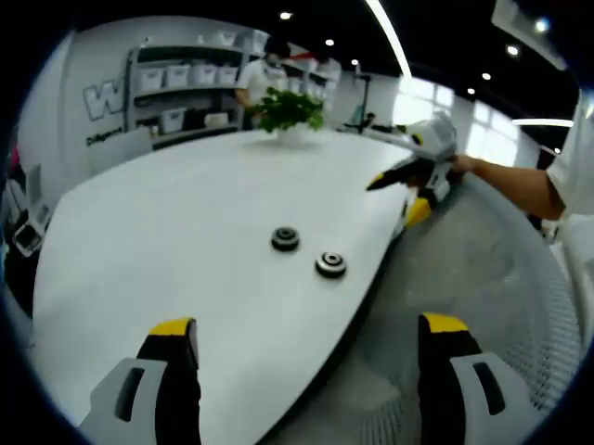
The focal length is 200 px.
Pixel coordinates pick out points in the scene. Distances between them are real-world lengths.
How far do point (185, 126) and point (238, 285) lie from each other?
2.397 m

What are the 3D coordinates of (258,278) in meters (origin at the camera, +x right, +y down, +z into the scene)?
(-0.060, 0.068, 0.252)

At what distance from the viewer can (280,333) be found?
0.629 feet

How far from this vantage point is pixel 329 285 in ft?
0.855

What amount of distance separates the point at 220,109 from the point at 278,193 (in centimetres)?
271.1

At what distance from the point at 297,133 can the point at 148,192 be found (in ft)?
2.283

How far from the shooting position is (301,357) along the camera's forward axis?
171mm

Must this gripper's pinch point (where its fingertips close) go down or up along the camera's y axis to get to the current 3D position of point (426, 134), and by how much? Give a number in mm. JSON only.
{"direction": "up", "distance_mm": 202}

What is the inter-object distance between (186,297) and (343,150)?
1.203m

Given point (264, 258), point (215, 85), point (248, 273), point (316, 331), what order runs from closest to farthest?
point (316, 331), point (248, 273), point (264, 258), point (215, 85)

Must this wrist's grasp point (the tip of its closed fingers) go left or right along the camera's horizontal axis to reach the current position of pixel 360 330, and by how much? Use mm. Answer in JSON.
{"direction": "right", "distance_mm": 66}

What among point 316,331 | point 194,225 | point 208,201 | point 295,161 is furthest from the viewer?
point 295,161

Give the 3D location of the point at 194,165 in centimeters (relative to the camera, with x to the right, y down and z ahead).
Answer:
(-39.7, -22.7, 61.6)

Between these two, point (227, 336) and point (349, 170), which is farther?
point (349, 170)

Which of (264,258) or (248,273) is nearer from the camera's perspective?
(248,273)

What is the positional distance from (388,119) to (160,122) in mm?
4798

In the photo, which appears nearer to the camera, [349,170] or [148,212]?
[148,212]

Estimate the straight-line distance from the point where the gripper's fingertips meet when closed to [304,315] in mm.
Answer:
109

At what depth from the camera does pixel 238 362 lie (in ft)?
0.509

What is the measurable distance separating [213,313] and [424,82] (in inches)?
222.65

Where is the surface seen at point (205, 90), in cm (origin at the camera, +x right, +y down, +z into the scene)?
(-127.3, -178.9, 187.1)

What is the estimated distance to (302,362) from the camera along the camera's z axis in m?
0.166

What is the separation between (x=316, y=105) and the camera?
791mm

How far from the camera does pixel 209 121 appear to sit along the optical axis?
1.984 m

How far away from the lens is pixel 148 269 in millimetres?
221

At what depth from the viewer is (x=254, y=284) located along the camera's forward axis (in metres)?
0.244

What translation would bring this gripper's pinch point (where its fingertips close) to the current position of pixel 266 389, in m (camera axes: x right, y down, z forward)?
(-0.038, 0.093, 0.020)
